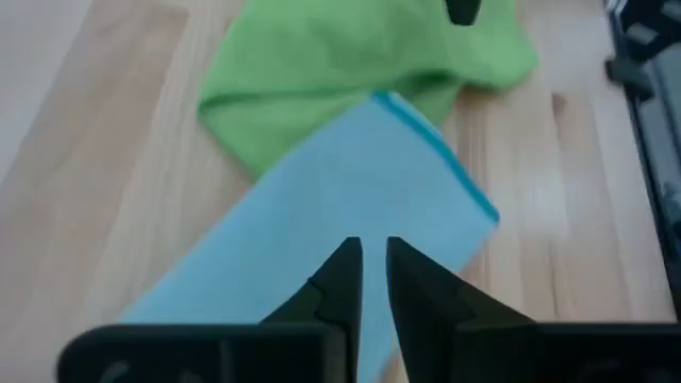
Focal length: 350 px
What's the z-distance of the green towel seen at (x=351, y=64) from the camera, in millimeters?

222 millimeters

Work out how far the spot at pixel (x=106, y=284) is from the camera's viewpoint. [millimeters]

149 millimeters

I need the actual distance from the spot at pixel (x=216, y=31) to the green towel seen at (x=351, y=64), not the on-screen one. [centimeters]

8.5 centimeters

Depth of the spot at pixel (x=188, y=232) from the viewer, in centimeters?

16.7 centimeters

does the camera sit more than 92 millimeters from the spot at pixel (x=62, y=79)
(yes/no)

yes

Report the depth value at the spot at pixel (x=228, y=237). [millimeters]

163 millimeters

